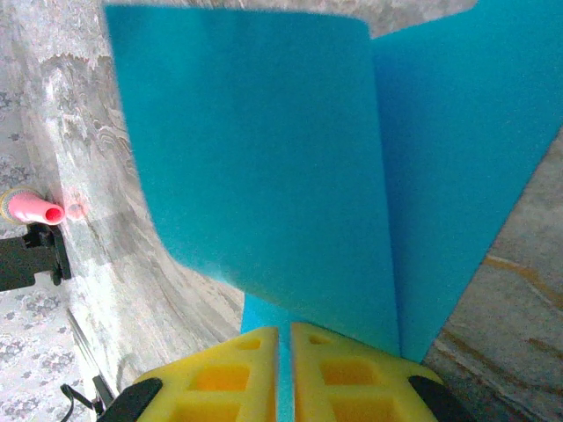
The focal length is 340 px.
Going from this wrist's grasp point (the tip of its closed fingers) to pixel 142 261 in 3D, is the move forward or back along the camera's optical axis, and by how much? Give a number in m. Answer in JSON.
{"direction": "forward", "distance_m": 0.103}

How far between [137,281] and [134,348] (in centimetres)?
8.2

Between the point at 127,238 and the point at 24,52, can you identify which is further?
the point at 24,52

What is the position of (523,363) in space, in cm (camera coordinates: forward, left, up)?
(5.4, -3.8, -2.4)

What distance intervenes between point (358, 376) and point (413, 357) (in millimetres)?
12

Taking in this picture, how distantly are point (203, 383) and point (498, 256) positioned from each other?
58 millimetres

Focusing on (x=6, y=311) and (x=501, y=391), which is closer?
(x=501, y=391)

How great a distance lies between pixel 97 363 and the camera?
0.451 meters

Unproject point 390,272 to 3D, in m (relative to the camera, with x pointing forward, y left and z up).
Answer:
(0.066, -0.021, -0.012)

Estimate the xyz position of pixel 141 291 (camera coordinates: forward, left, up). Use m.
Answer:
(0.212, 0.088, -0.050)

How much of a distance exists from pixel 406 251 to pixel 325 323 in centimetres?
2.9

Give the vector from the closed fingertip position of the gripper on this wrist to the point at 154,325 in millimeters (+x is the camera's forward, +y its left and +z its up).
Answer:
(114, 79, -34)

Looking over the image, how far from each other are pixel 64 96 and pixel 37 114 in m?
0.163

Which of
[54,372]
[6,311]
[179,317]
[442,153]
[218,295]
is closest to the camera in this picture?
[442,153]

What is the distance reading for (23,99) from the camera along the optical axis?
444 millimetres

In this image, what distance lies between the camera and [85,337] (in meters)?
0.486

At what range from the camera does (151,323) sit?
0.692ft

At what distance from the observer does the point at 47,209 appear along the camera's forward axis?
0.381m

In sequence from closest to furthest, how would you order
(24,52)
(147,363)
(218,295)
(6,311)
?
(218,295), (147,363), (24,52), (6,311)

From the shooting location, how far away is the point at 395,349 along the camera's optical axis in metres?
0.071

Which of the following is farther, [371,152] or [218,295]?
[218,295]

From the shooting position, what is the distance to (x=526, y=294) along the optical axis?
0.052 metres

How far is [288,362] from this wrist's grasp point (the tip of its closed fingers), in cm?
0.5

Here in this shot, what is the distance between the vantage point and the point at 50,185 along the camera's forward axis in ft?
1.364

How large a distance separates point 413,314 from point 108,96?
182 millimetres

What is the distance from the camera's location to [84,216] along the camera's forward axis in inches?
11.73

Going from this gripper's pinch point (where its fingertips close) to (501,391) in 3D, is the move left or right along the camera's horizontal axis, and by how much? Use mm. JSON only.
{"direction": "right", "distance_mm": 36}
